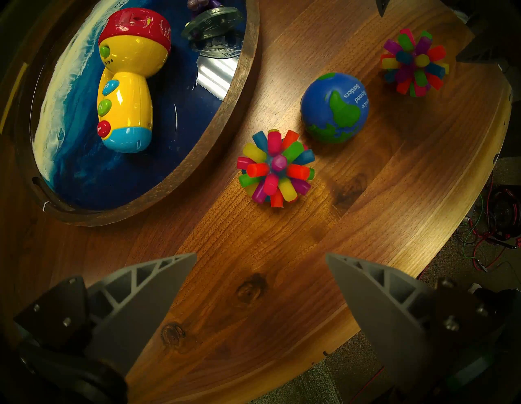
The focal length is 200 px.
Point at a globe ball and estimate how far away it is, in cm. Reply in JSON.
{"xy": [335, 107], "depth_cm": 15.6}
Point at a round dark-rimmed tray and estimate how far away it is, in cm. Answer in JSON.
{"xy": [225, 119], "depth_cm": 18.1}
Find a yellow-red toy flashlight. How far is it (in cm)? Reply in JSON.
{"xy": [126, 90], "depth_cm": 16.8}
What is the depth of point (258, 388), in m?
0.259
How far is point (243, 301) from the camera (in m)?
0.246
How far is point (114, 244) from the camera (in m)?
0.255
